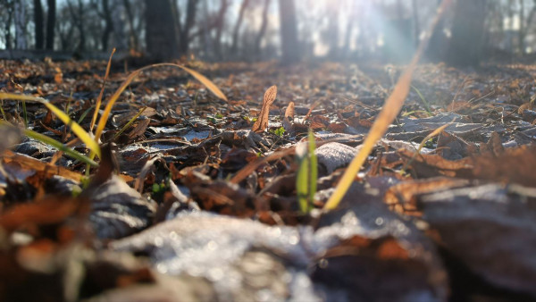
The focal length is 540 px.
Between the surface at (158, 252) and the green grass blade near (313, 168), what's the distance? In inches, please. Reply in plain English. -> The vector from the surface at (158, 252) to the green grass blade near (313, 168) has a length of 4.2 inches.
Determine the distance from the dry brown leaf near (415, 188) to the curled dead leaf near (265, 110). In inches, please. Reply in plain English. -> The curled dead leaf near (265, 110) lies at a distance from the dry brown leaf near (415, 188) of about 10.2 inches.
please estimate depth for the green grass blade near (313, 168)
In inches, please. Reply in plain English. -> From the viewpoint of this photo, the green grass blade near (313, 168) is 13.0 inches away.
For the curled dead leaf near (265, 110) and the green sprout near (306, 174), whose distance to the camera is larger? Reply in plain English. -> Between the curled dead leaf near (265, 110) and the green sprout near (306, 174), the greater distance from the camera belongs to the curled dead leaf.
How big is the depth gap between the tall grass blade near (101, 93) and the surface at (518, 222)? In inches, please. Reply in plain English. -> Measured from the camera, the tall grass blade near (101, 93) sits behind the surface at (518, 222) by 6.5 inches.
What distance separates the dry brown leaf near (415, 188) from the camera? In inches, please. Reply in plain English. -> Relative to the camera, the dry brown leaf near (415, 188) sits at a depth of 12.3 inches.
